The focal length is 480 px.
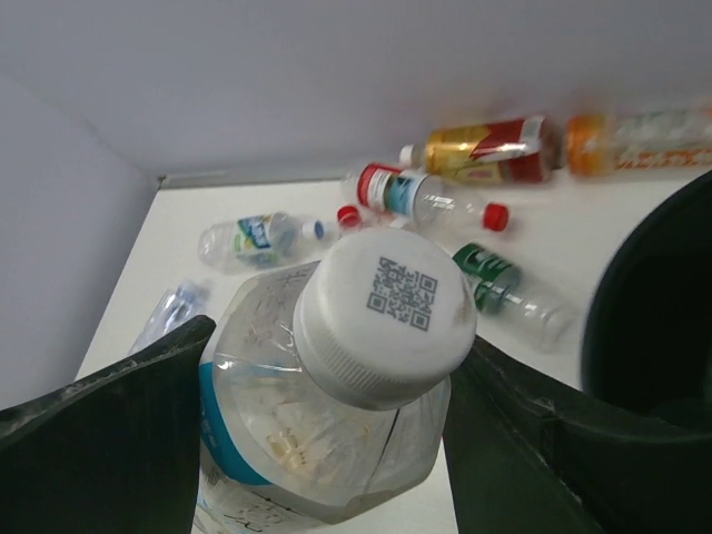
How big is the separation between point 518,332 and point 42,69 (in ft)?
2.597

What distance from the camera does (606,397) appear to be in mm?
229

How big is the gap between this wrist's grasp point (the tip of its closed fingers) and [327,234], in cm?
53.5

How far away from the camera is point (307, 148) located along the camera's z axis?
0.741 m

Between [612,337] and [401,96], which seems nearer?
[612,337]

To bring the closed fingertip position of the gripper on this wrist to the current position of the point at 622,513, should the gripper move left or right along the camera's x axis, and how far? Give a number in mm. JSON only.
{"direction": "right", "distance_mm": 41}

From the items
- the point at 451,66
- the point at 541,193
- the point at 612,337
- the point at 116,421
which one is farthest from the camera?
the point at 541,193

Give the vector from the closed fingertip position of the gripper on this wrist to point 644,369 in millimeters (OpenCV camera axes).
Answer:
(165, 38, 116)

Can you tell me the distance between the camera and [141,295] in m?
0.837

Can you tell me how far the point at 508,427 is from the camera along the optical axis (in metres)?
0.085

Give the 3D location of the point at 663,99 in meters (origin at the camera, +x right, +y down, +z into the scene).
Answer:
(0.308, -0.168, 0.490)

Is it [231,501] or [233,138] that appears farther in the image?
[233,138]

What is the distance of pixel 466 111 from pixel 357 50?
0.488 ft

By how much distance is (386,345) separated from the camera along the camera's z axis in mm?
85

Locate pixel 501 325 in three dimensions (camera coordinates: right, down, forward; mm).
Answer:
(158, 64, 531)

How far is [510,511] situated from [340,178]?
67.3 cm

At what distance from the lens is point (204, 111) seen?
72.4 cm

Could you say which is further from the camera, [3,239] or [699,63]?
[3,239]

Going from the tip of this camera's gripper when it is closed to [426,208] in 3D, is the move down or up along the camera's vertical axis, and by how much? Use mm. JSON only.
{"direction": "up", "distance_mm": 88}

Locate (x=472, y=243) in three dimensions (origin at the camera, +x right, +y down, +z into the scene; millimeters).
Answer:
(128, -27, 537)

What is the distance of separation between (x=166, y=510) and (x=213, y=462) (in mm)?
14

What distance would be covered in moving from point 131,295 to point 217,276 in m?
0.203

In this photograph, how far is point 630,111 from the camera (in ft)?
1.674

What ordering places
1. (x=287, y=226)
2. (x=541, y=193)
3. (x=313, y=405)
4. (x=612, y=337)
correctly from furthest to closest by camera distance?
(x=287, y=226)
(x=541, y=193)
(x=612, y=337)
(x=313, y=405)

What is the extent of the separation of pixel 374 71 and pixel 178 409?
531 millimetres

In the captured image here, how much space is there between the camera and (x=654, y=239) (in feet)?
0.819

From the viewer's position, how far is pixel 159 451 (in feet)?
0.303
